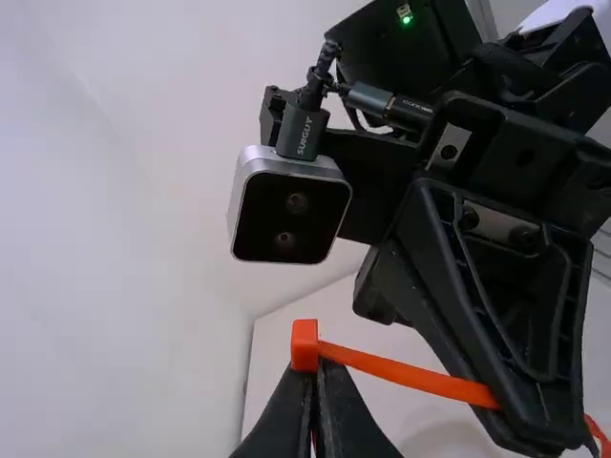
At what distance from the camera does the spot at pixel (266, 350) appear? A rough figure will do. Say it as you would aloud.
Eighty-eight centimetres.
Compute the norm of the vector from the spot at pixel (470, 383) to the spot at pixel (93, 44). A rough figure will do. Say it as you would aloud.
Ninety-three centimetres.
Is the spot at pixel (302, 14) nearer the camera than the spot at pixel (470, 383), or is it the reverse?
The spot at pixel (470, 383).
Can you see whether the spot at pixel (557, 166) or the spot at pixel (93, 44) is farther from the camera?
The spot at pixel (93, 44).
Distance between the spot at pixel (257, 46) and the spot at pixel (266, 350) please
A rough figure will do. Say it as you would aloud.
Sixty-eight centimetres.
